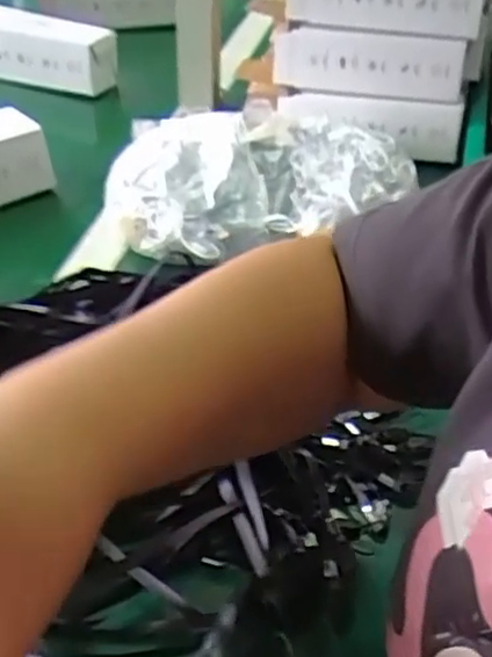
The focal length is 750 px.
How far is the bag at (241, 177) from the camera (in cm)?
69.7
